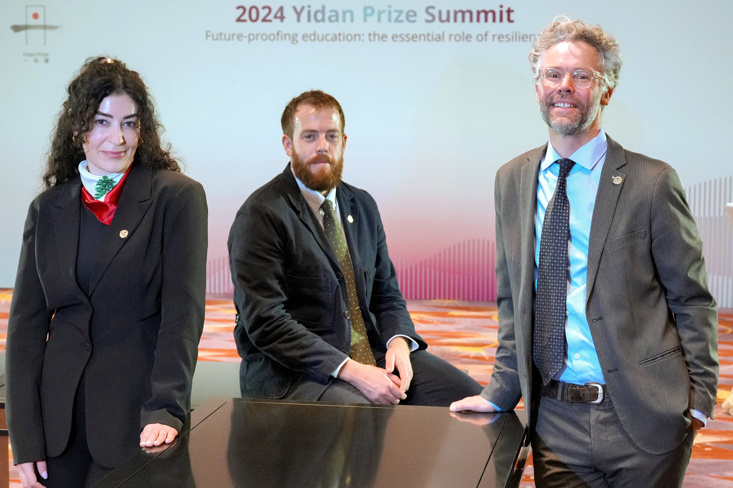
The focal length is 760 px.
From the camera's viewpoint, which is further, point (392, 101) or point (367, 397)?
point (392, 101)

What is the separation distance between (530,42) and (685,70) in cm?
139

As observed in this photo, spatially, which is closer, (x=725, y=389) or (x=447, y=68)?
(x=725, y=389)

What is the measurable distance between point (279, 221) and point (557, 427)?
1.23 meters

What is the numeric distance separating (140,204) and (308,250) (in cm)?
81

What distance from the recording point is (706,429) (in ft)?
12.6

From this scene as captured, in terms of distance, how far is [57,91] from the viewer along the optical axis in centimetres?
730

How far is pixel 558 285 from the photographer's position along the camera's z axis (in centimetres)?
183

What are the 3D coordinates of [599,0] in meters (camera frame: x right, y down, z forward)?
(2.05, -2.14, 6.64)

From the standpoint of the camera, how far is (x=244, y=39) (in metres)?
7.05

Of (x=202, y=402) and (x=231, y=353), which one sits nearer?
(x=202, y=402)

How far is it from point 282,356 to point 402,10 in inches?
197

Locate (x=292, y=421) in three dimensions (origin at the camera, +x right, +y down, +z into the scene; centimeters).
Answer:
(-17, 41, 175)

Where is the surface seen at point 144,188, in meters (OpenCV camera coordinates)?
(-0.58, -0.14, 1.98)

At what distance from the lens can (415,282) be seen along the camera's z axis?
7348mm

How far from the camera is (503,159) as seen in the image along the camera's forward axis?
709 cm

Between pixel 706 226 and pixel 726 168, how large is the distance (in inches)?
21.3

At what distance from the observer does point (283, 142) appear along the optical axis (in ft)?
9.85

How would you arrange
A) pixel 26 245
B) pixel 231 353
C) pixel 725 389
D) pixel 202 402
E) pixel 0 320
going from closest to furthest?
pixel 26 245, pixel 202 402, pixel 725 389, pixel 231 353, pixel 0 320

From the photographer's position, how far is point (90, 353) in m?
1.91

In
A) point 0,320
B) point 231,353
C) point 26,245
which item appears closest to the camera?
point 26,245

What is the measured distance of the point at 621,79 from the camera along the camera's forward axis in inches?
270

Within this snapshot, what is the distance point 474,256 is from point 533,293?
541 centimetres
